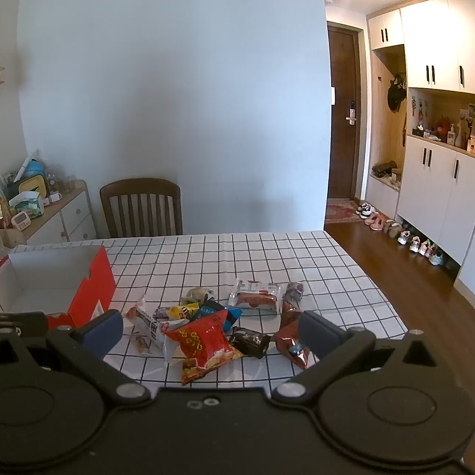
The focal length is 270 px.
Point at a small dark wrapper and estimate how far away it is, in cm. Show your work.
Position in the image: (249, 340)
Endpoints: (245, 356), (252, 330)
Size in the image = √((252 − 245)² + (356 − 330)²) = 27 px
Physical size ≈ 4.0 cm
Distance from the camera = focal length × physical size ÷ size in the image = 270 × 4.0 ÷ 27 = 40.0 cm
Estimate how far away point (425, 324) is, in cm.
121.7
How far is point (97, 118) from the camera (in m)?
1.100
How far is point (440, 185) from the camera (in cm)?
148.9
